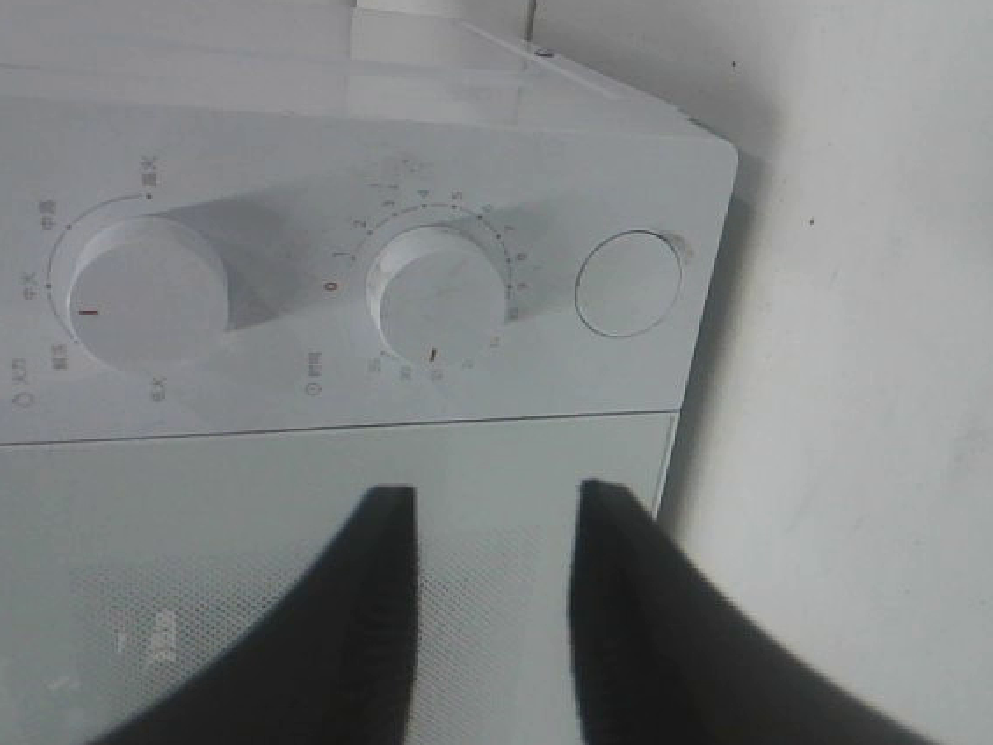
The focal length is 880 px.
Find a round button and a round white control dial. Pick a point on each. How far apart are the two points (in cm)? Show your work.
Round button: pixel (628, 278), depth: about 27.1 cm
Round white control dial: pixel (433, 287), depth: about 23.5 cm
Gap in the image plane: about 5.8 cm
Depth gap = 27.1 - 23.5 = 3.6 cm
Total distance = sqrt(gap in the image plane^2 + depth gap^2) = sqrt(5.8^2 + 3.6^2) = 6.8 cm
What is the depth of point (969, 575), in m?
0.206
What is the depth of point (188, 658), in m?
0.285
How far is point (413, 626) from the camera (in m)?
0.113
